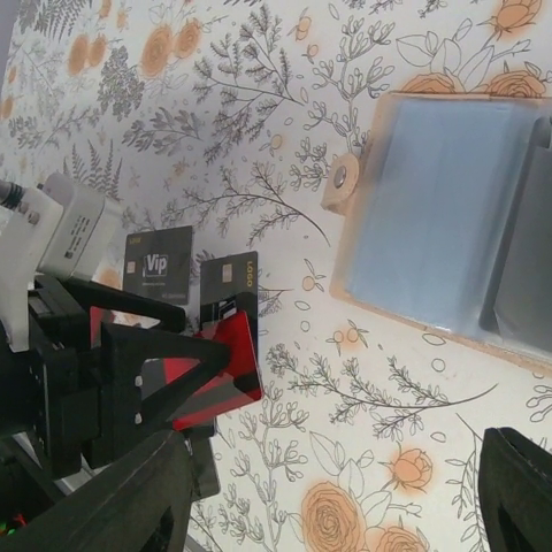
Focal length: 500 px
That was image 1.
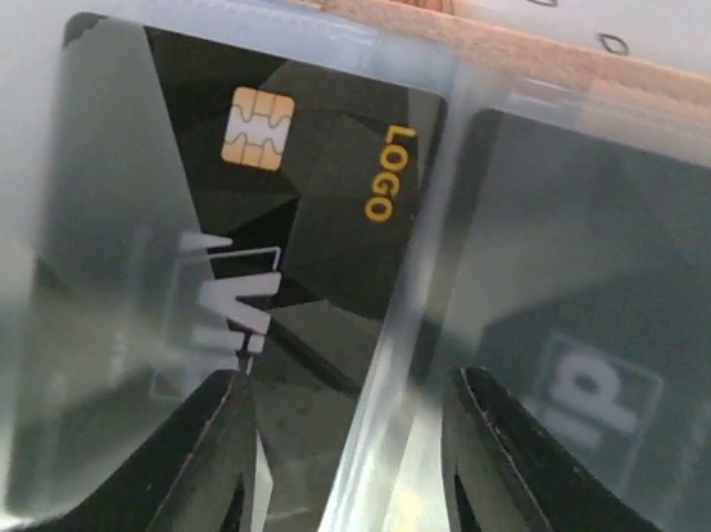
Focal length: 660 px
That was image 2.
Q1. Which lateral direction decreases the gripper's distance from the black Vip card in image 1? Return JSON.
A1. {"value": "left"}

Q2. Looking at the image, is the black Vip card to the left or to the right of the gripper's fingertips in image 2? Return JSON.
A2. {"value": "right"}

